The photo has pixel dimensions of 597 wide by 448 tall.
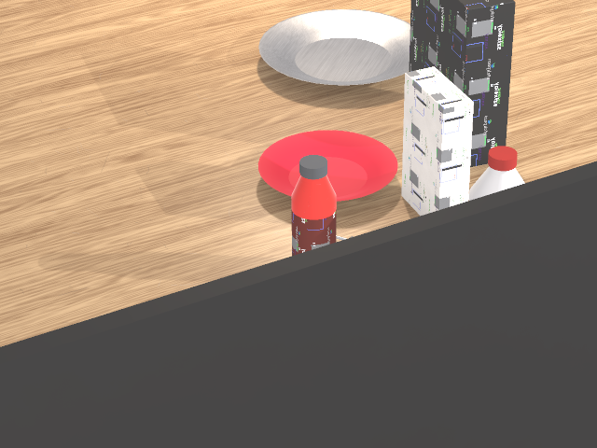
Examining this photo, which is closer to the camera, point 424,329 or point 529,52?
point 424,329

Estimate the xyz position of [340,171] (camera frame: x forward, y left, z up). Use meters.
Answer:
(1.948, -0.052, 0.065)

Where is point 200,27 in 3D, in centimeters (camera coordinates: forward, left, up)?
(229.8, 14.2, 28.4)

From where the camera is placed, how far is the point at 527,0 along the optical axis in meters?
2.362

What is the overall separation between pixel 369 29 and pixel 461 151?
52.2 cm

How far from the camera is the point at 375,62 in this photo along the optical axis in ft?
7.190

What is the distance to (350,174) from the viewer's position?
6.371ft

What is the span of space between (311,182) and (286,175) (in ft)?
0.815

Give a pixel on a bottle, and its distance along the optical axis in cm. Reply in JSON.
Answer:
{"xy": [312, 206], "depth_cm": 169.8}

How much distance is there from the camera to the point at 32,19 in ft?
7.640

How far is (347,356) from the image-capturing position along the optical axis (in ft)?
4.387

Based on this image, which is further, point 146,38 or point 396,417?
point 146,38

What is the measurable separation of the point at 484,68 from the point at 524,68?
30.4 cm

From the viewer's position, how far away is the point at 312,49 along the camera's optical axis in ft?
7.300

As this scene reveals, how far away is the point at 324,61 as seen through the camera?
219.6 cm

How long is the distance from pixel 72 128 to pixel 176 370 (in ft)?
2.819

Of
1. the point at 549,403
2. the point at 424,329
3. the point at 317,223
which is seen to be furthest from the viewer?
the point at 317,223

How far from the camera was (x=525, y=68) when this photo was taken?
2179 mm
